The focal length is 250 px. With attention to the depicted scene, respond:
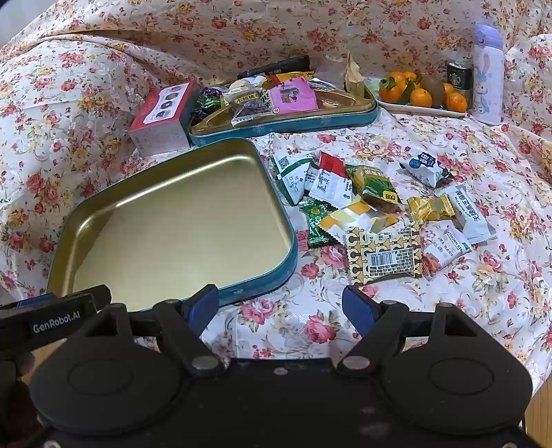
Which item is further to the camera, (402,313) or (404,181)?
(404,181)

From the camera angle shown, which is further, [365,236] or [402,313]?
[365,236]

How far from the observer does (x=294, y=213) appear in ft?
0.89

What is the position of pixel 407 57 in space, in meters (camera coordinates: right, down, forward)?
(0.248, -0.332, 0.384)

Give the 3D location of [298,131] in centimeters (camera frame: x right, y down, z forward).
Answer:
(2.4, -13.6, 35.5)

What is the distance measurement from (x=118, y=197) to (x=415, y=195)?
391 millimetres

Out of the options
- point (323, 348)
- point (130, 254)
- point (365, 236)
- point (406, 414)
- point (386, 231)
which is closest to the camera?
point (406, 414)

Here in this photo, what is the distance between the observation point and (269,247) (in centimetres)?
24.7

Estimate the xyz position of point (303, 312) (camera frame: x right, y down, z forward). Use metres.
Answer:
(0.017, 0.071, 0.202)

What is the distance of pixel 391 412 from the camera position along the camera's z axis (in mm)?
38

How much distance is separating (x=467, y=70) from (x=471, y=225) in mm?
353

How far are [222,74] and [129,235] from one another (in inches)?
14.62

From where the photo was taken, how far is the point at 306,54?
1.385 feet

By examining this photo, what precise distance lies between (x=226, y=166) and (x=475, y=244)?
1.024ft

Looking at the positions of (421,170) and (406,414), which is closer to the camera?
(406,414)

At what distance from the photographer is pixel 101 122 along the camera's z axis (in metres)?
0.31

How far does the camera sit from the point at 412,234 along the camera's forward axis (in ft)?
0.68

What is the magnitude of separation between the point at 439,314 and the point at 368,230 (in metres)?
0.15

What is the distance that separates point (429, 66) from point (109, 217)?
2.086 feet

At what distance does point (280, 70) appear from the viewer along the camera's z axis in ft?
1.36

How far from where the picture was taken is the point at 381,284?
8.24 inches

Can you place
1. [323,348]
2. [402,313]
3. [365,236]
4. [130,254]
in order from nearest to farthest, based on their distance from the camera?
[402,313] < [323,348] < [365,236] < [130,254]

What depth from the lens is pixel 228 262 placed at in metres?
0.24
